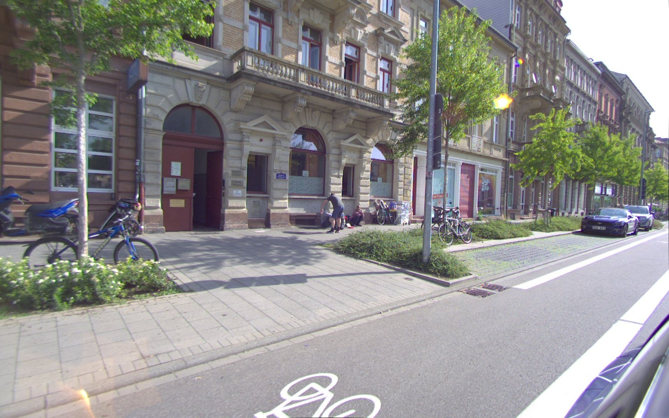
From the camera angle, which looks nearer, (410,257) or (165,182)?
(410,257)

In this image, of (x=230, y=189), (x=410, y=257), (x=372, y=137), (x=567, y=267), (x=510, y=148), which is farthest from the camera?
(x=510, y=148)

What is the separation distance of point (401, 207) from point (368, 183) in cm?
237

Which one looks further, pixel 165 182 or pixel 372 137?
pixel 372 137

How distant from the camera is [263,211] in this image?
12805 millimetres

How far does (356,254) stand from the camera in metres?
8.39

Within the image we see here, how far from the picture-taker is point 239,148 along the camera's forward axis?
11859 mm

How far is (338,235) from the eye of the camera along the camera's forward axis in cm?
1151

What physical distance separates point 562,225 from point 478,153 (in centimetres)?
652

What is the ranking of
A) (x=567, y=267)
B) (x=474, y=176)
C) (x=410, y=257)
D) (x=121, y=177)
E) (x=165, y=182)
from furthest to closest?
(x=474, y=176)
(x=165, y=182)
(x=121, y=177)
(x=567, y=267)
(x=410, y=257)

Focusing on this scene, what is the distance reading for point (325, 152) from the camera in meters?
14.6

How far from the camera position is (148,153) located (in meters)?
10.0

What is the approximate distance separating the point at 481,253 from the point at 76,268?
962 centimetres

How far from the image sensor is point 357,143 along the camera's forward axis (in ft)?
49.7

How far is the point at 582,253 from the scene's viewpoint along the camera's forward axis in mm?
11222

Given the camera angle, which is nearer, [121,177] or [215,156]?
[121,177]

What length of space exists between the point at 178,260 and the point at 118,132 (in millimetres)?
4879

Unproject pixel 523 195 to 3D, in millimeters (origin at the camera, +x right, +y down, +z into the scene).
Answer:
(15690, -758, 28117)

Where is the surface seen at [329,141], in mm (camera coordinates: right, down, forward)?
(-9, -2536, 14453)

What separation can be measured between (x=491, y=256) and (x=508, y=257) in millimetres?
424

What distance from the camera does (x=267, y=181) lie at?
1298cm

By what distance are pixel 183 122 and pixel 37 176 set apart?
3998 millimetres

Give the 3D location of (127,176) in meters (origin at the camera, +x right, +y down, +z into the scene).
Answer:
(-5.70, -0.76, 9.70)
